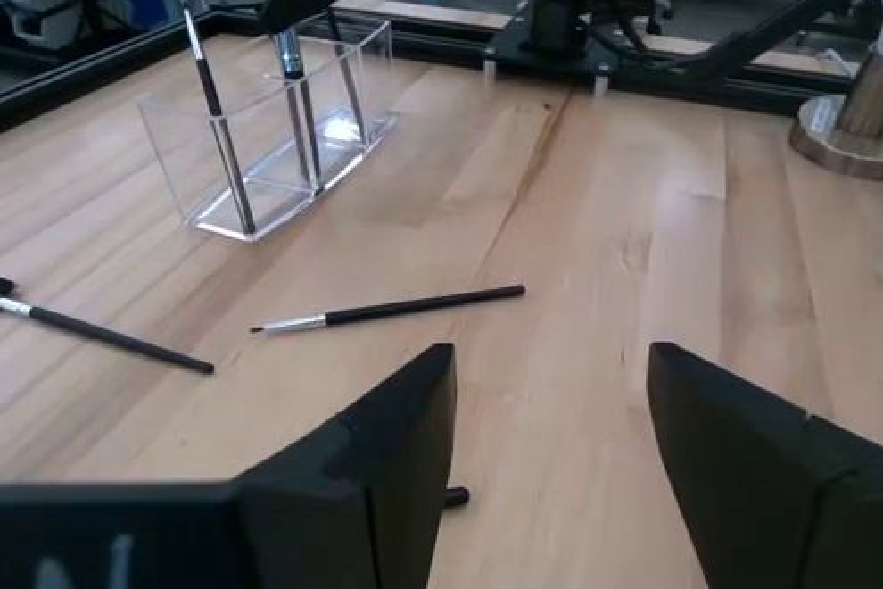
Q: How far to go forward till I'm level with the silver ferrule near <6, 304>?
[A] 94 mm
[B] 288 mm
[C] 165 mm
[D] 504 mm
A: C
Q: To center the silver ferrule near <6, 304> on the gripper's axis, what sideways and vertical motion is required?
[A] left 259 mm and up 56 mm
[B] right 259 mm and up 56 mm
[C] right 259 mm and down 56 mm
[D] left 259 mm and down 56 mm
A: D
